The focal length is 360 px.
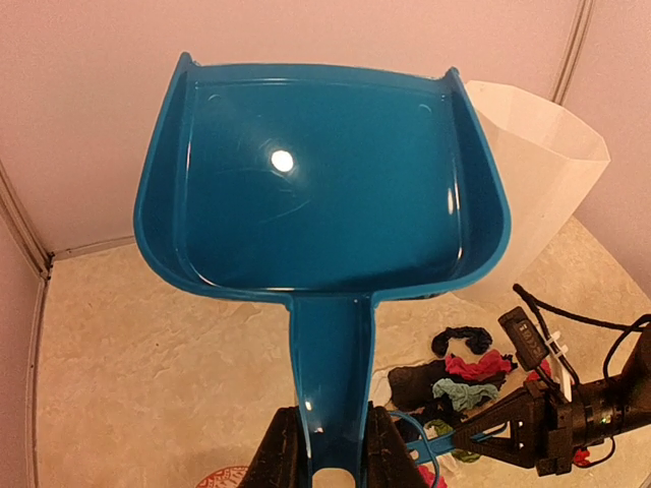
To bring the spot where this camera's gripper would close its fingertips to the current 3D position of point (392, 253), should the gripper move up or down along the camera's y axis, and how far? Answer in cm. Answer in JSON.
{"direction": "up", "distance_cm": 4.8}

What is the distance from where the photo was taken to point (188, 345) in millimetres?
447

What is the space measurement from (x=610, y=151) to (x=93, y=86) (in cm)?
103.7

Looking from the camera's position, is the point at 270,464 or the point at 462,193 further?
the point at 462,193

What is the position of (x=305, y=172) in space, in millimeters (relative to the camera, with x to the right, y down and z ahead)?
(-7, -26, 126)

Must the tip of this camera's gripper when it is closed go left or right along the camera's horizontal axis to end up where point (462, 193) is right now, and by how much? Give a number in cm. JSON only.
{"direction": "right", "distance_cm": 4.9}

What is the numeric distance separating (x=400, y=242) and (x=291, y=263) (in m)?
0.038

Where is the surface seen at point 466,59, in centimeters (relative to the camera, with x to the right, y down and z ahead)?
(27.0, -35.7, 59.5)

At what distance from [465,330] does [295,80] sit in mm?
451

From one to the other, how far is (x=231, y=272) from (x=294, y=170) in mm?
42

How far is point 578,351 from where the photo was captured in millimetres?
468

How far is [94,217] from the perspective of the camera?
1.751ft

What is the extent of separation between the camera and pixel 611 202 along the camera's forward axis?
26.82 inches

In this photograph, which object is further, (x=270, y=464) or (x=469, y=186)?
(x=469, y=186)

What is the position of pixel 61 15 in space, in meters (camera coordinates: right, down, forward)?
(-0.340, -0.294, 0.305)

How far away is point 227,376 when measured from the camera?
1.386ft

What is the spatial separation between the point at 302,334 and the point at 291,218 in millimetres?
49

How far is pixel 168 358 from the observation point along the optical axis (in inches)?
16.92

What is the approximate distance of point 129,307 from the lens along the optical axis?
478mm

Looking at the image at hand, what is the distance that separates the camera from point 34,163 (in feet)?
1.373

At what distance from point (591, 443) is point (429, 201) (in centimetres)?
28.3

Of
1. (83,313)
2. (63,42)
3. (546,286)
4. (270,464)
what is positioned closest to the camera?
(270,464)

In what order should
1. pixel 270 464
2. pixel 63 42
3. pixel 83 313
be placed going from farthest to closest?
pixel 83 313, pixel 63 42, pixel 270 464

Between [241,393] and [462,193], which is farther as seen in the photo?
[241,393]

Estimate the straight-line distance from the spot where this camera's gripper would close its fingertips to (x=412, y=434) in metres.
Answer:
0.330

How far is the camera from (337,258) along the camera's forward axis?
119mm

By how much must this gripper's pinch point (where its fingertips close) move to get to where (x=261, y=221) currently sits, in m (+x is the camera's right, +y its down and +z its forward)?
(-0.023, -0.059, 0.026)
